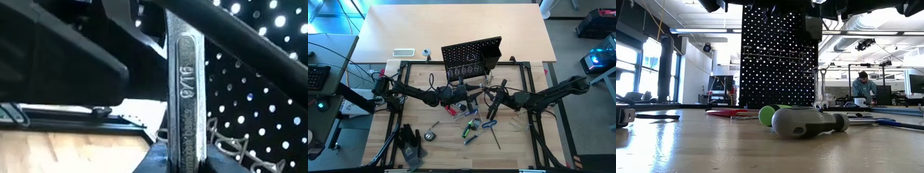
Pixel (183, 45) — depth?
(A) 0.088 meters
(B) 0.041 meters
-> A
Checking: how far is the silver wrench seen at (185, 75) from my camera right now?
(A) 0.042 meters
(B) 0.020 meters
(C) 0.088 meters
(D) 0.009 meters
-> C
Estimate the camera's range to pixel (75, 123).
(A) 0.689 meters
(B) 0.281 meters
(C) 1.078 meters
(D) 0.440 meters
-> A
